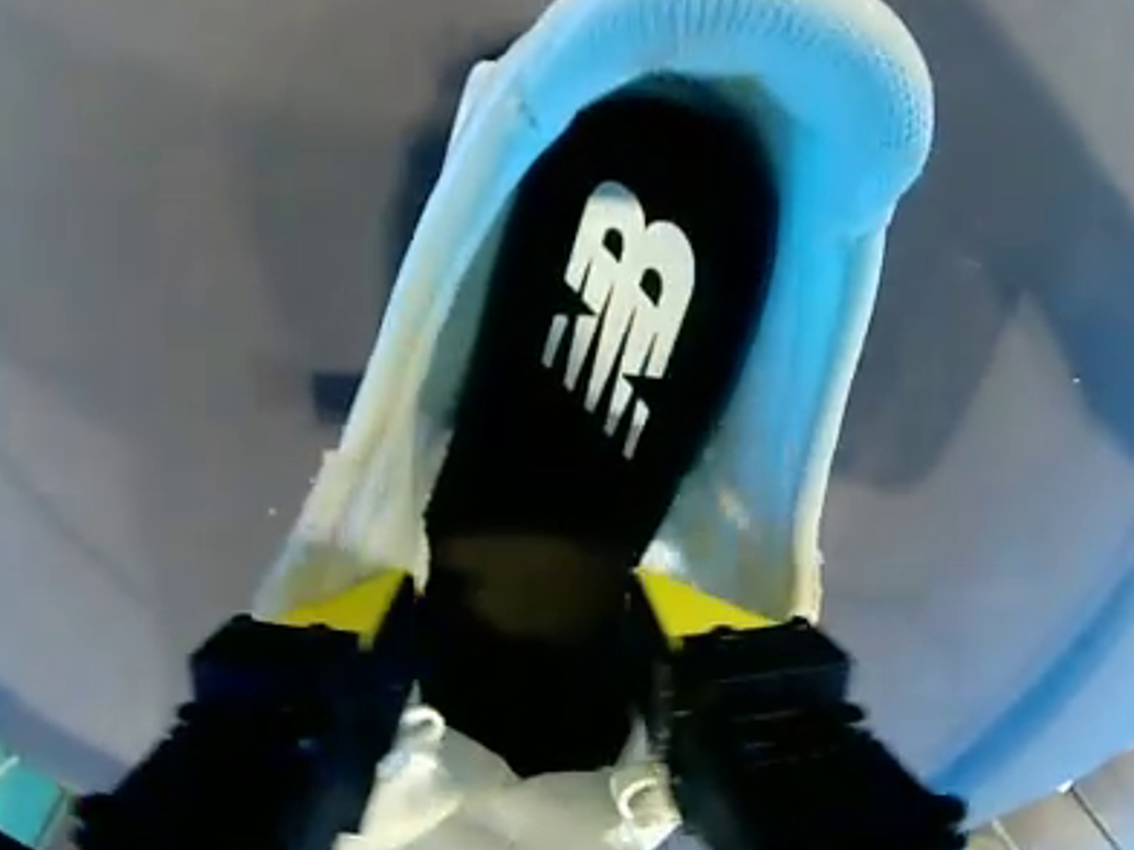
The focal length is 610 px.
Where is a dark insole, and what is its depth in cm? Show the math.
Position in the image: (634, 267)
Opposite edges: (463, 383), (698, 456)
Size in the image = sqrt((698 - 463)^2 + (456 - 383)^2) = 246 px
Real size: about 5.8 cm
Distance = focal length * real size / size in the image = 610 * 5.8 / 246 = 14.4 cm
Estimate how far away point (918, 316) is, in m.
0.182
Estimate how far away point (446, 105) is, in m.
0.159
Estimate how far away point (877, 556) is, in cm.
20.6
